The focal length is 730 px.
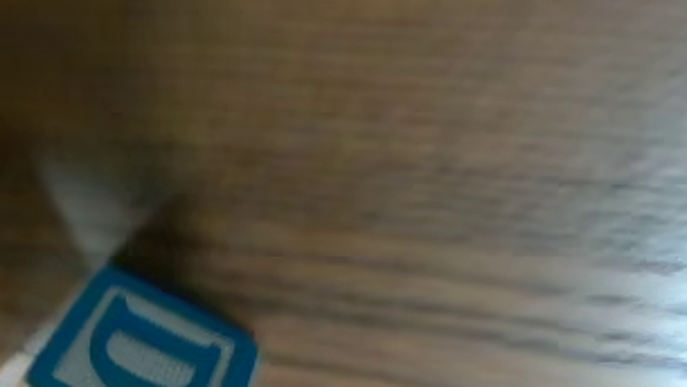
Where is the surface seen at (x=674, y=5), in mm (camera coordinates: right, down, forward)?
(39, -22, 92)

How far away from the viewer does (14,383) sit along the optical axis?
13.4 cm

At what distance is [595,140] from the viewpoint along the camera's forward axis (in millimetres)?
100

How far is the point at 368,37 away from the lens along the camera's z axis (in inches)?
3.82

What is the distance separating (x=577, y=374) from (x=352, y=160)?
0.165 ft

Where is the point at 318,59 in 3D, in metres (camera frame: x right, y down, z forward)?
(-0.004, -0.018, 0.099)

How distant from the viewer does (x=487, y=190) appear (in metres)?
0.105

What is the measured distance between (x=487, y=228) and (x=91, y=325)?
6.0 cm

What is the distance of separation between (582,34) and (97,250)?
3.11 inches

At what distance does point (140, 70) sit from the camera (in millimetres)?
102

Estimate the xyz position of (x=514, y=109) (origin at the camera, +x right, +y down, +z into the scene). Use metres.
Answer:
(0.022, -0.011, 0.100)

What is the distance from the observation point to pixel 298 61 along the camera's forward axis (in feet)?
0.326

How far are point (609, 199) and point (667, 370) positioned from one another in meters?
0.032

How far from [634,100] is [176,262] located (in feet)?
0.231

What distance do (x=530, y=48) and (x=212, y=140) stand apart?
4.5 centimetres

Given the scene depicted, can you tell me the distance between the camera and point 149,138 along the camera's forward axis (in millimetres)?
107

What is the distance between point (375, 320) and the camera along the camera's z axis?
0.118 meters

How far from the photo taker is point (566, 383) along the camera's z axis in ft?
0.391
